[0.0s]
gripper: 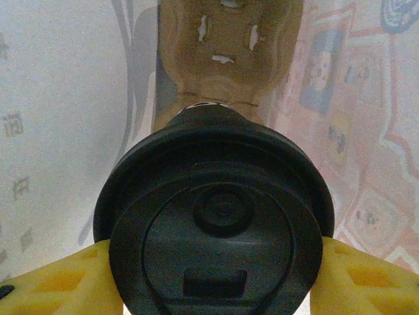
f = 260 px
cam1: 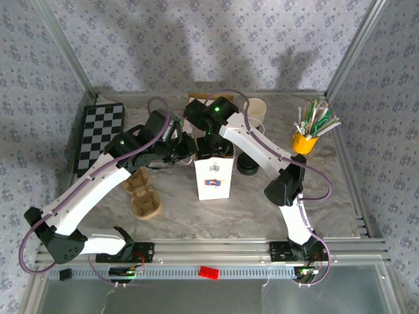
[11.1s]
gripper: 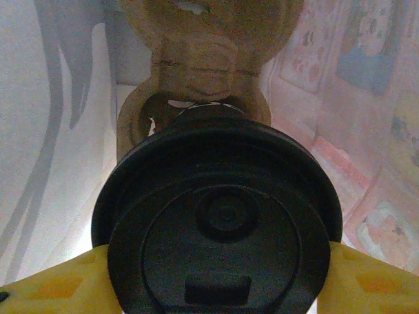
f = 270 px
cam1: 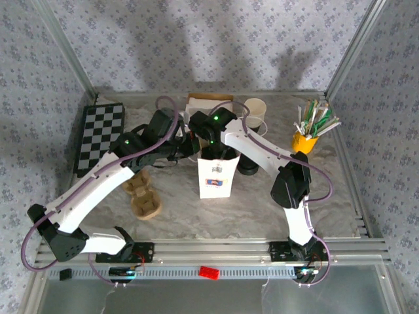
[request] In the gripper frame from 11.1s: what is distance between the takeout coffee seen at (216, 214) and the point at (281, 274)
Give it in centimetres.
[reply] about 2.7 cm
